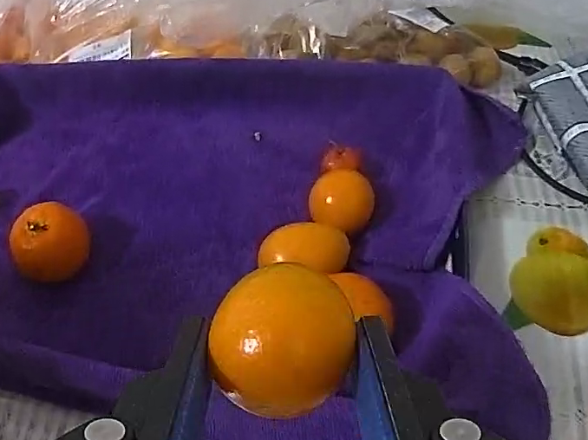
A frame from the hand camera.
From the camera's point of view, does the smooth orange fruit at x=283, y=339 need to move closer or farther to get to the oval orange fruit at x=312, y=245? farther
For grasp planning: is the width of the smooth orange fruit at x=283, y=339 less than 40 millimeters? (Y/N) Y.
